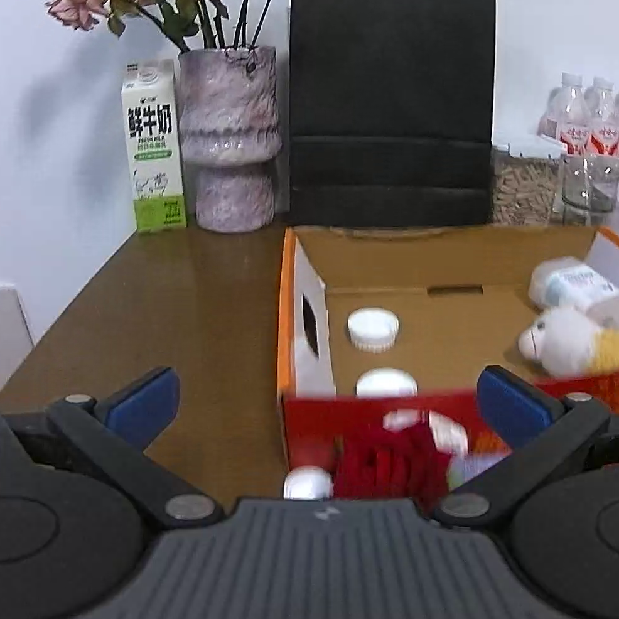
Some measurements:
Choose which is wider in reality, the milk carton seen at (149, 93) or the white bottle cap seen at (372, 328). The milk carton.
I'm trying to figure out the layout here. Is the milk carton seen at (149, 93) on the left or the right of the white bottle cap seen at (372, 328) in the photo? Left.
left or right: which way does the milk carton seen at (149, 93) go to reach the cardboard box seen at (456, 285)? Right.
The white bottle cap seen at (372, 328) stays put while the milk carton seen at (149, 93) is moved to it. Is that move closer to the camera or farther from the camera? Closer.
